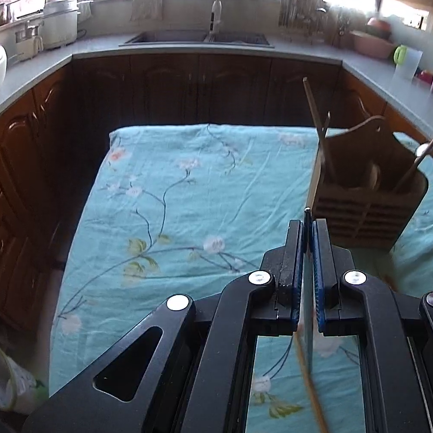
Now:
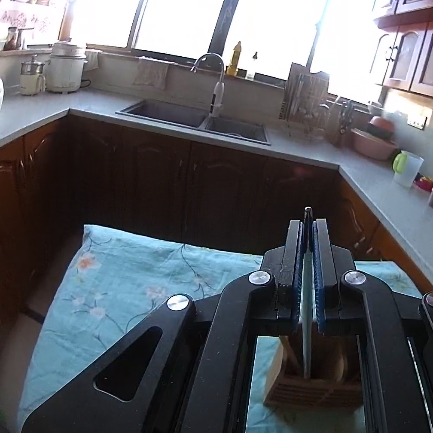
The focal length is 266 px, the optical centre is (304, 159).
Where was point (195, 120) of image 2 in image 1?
[197, 37]
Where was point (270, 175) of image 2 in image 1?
[277, 75]
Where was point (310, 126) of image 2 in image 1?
[310, 30]
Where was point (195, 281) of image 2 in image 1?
[225, 148]
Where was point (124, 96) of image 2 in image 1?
[123, 33]
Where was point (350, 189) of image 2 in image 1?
[355, 79]
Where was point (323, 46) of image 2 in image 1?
out of view
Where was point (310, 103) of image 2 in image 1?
[307, 9]
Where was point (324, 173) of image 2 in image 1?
[329, 69]
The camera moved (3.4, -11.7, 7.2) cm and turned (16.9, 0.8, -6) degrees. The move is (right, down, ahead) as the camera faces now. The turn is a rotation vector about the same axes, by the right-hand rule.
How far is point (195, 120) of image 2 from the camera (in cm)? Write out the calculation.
Match in image 1: (197, 37)
Lens distortion: too large to triangulate
Depth by eye ≈ 137.3 cm
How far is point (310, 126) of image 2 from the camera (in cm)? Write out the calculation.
Match in image 1: (310, 30)
Lens distortion: too large to triangulate
Depth by eye ≈ 161.0 cm
